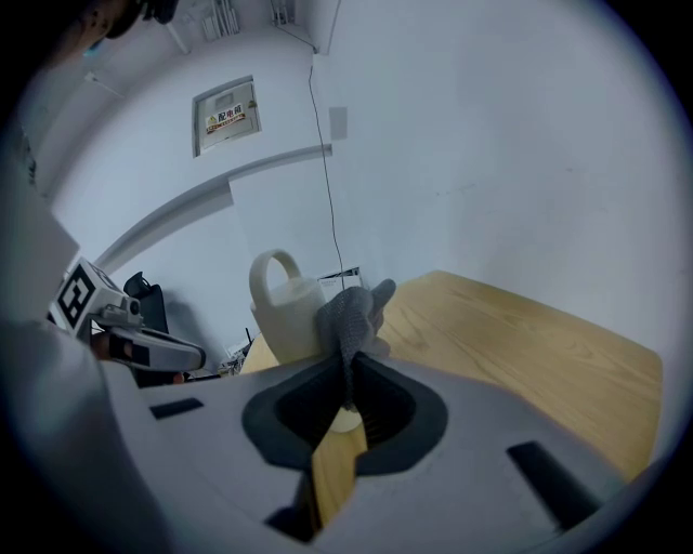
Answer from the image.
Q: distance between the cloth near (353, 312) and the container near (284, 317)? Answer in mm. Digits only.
46
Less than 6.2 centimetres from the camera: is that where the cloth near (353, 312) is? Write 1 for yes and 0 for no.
0
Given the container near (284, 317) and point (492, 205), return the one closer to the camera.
container near (284, 317)
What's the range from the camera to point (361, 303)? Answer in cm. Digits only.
11.0
